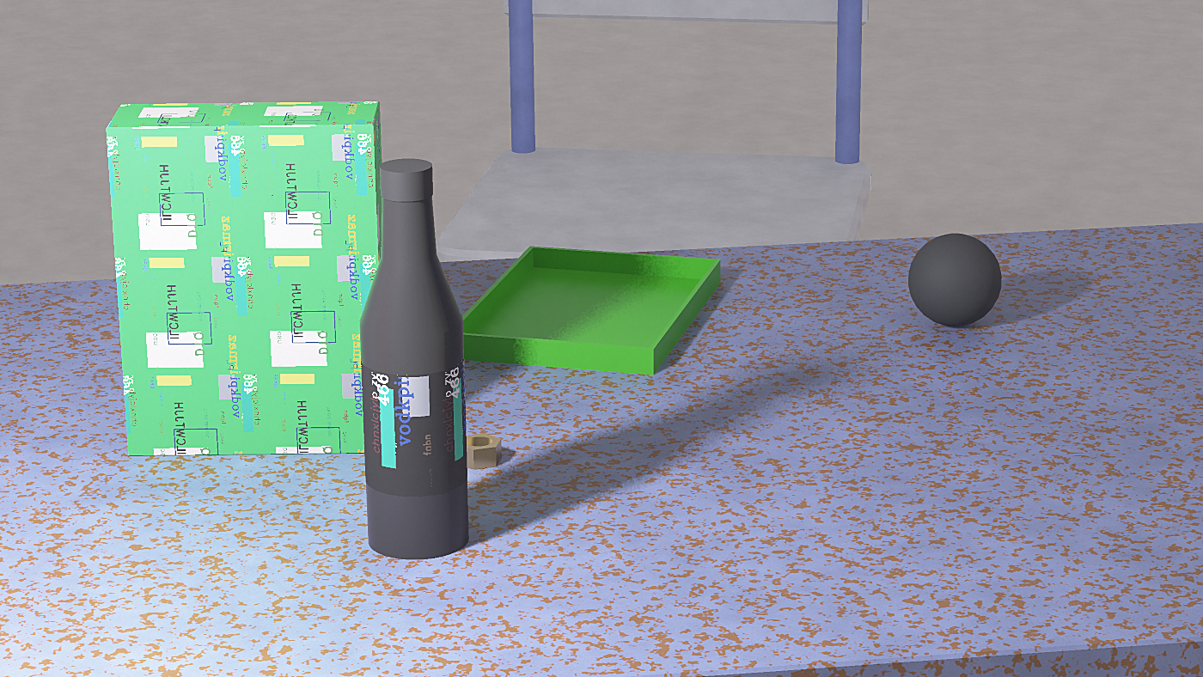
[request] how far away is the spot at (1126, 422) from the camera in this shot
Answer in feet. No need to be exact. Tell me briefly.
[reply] 6ft.
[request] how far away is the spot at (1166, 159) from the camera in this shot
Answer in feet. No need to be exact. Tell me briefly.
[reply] 17ft.
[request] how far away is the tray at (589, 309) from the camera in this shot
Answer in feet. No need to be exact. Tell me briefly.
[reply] 7ft.
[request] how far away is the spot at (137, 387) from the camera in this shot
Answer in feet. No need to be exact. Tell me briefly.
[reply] 6ft.
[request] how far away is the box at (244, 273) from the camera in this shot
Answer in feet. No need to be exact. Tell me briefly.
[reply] 6ft.
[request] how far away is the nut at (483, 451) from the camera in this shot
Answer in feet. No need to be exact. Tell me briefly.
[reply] 6ft.
